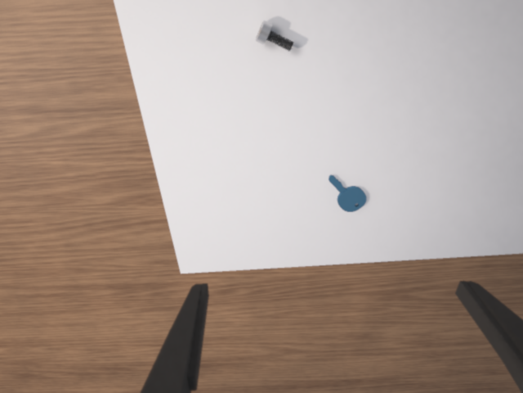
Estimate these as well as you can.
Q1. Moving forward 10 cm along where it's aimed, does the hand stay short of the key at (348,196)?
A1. Yes.

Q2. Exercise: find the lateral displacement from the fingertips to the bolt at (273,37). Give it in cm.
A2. 0.5 left

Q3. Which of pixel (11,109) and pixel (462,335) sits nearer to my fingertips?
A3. pixel (11,109)

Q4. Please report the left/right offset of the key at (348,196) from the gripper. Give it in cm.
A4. 7.2 right

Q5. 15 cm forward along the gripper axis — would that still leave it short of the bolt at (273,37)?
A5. Yes.

